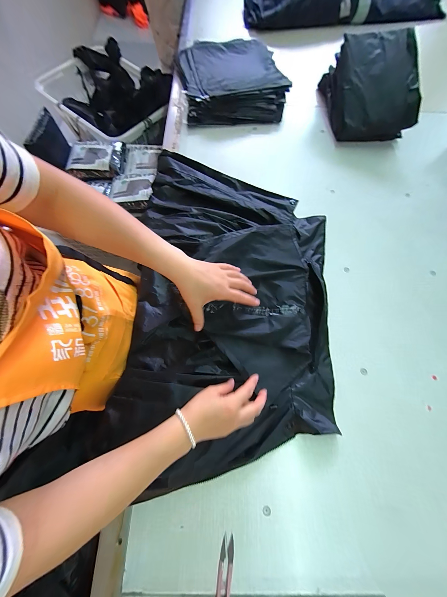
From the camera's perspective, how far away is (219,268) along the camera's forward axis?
1.220 ft

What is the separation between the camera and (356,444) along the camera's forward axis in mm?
405

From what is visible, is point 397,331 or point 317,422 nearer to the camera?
point 317,422

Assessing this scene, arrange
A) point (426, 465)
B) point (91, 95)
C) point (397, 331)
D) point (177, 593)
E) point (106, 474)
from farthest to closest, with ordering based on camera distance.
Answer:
point (91, 95) > point (397, 331) > point (426, 465) > point (177, 593) > point (106, 474)

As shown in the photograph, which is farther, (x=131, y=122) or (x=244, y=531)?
(x=131, y=122)

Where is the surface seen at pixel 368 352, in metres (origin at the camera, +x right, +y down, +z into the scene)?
(0.328, 0.122, 0.469)

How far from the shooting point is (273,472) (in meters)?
0.394

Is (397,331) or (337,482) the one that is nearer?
(337,482)

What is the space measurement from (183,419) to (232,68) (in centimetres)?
105.8

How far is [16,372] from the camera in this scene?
19.3 cm

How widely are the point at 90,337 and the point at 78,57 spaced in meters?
2.023

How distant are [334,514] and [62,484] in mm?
444

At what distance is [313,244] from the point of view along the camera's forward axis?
0.536 m

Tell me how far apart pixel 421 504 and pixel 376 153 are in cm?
87.8

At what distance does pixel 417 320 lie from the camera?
19.71 inches

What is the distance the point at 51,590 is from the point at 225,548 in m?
0.483

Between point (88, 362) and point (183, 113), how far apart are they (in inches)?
30.71

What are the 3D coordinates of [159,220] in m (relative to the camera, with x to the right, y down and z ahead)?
(-0.154, -0.188, 0.501)

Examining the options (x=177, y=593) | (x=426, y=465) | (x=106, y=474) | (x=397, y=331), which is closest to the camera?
(x=106, y=474)

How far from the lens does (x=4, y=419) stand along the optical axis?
185mm

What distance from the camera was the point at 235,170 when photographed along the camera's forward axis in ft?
2.473

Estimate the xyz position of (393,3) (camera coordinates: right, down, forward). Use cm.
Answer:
(71.8, -124.2, 87.2)

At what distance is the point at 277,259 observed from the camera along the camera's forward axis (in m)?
0.495
